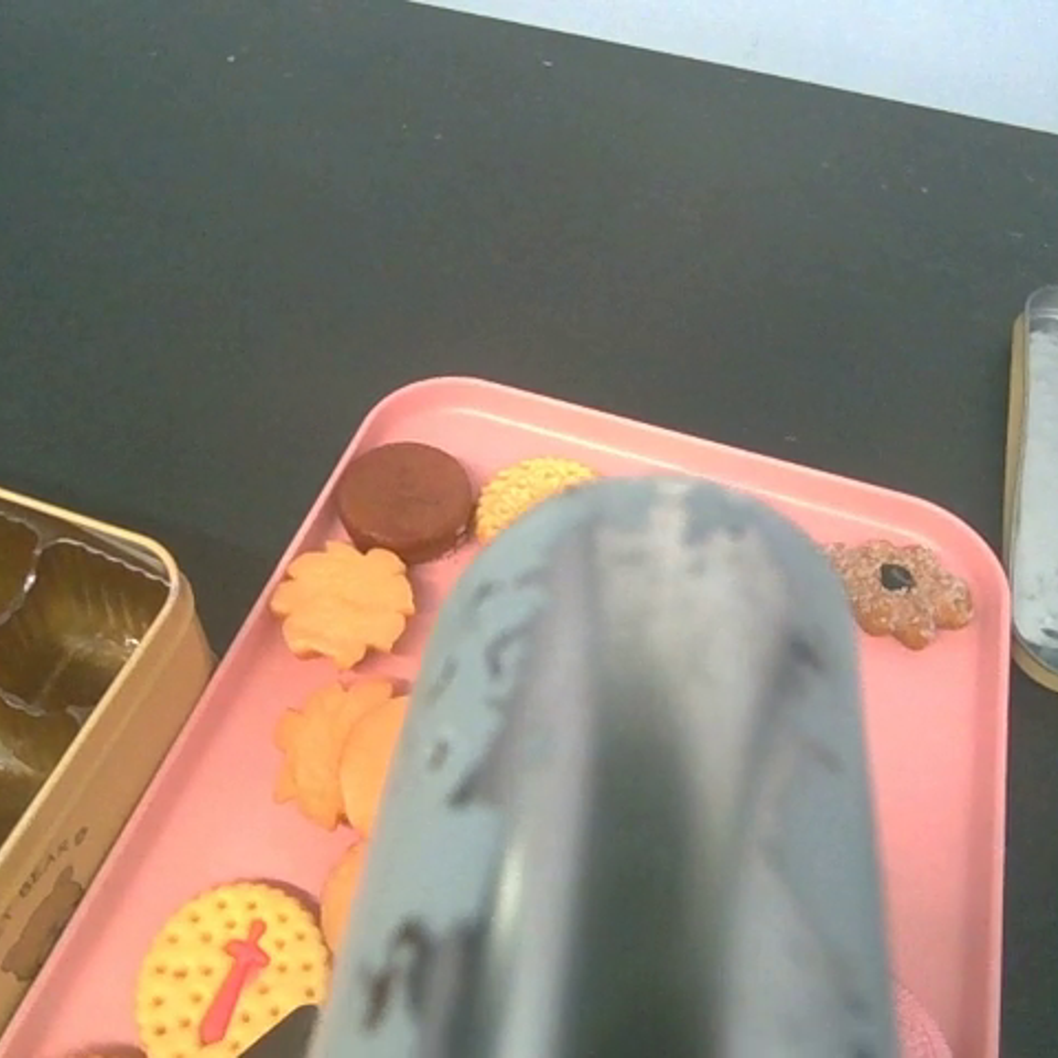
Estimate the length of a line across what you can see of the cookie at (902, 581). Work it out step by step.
Actual span ≈ 3.7 cm
Opposite edges: (885, 540), (928, 644)
Apparent span = √((928 - 885)² + (644 - 540)²) = 113 px
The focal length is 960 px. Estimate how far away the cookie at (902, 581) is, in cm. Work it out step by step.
Depth = focal length × actual span / apparent span = 960 × 3.7 / 113 = 31.4 cm
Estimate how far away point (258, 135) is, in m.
0.47
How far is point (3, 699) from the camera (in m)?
0.24
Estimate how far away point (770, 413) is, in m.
0.36
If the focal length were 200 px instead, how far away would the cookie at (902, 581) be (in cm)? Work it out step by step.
Depth = focal length × actual span / apparent span = 200 × 3.7 / 113 = 6.5 cm
